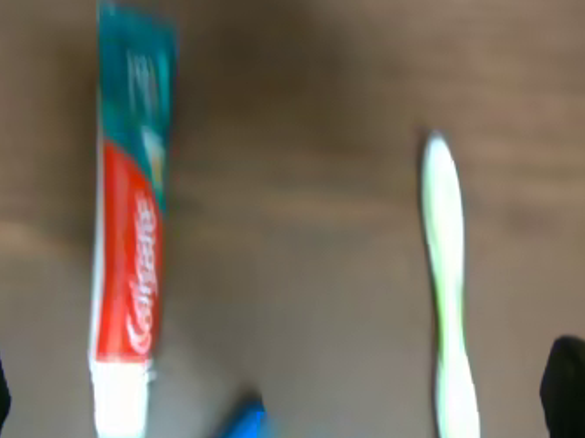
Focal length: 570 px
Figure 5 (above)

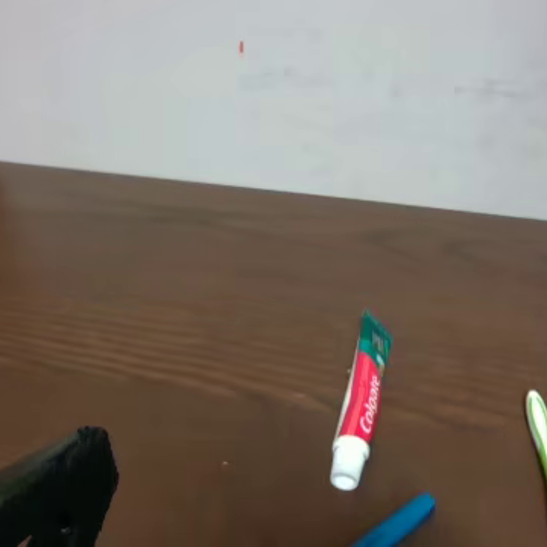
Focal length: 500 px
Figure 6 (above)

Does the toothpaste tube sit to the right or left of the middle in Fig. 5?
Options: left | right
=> left
